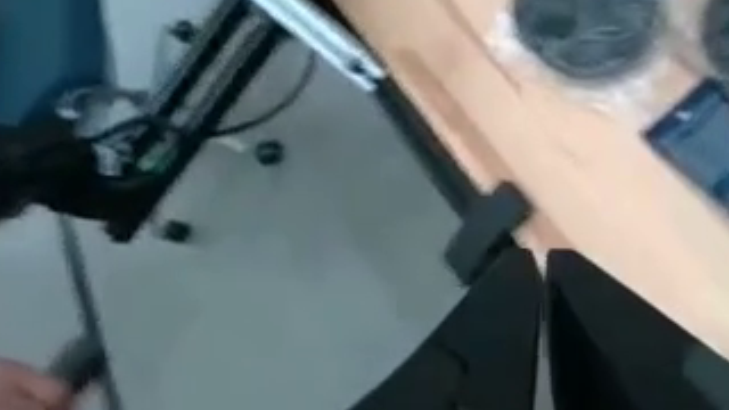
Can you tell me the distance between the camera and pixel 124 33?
2.52 m

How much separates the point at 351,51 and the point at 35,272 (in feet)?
7.97

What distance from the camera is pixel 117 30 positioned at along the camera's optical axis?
8.401 feet

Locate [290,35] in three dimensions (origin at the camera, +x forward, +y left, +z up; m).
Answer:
(0.593, 0.057, 0.135)

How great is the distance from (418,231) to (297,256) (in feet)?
1.17

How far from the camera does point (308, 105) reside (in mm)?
1872

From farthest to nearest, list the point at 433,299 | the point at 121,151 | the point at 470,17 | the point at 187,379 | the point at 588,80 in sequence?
the point at 187,379, the point at 433,299, the point at 121,151, the point at 470,17, the point at 588,80

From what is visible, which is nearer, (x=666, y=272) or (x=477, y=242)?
(x=666, y=272)

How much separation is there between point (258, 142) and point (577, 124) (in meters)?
1.62

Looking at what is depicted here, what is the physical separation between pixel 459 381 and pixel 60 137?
0.61 meters

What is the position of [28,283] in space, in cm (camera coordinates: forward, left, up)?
(266.5, 110.3, -25.5)

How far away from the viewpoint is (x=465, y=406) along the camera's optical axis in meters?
0.06

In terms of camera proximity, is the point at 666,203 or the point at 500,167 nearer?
the point at 666,203

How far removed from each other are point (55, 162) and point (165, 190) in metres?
0.09

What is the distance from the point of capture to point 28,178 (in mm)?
599

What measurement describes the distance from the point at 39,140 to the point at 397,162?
3.494 ft

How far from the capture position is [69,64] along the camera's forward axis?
1.74 m

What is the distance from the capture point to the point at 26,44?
1907 millimetres

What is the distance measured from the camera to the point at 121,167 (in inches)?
26.30

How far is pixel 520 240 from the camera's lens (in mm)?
407

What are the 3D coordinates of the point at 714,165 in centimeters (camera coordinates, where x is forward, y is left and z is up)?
(32.1, -16.0, 1.8)

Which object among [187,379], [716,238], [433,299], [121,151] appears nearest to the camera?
[716,238]

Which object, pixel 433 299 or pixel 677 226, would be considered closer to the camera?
pixel 677 226
